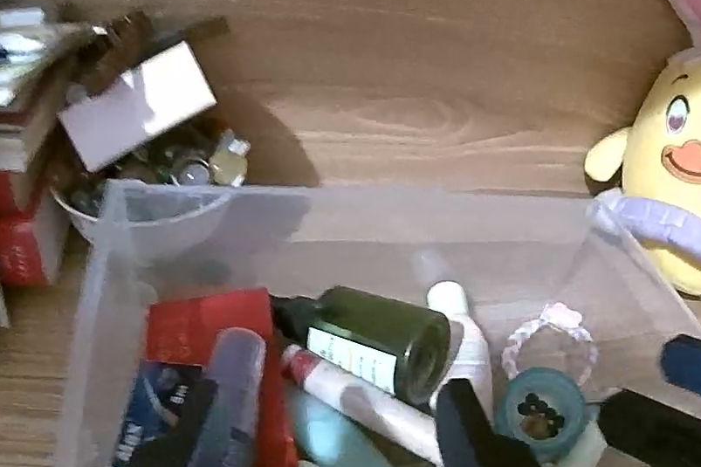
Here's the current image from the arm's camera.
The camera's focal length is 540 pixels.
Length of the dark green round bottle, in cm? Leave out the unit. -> 6.7
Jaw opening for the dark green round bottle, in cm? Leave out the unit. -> 3.5
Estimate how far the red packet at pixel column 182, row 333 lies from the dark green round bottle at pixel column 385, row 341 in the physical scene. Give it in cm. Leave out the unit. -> 8.5
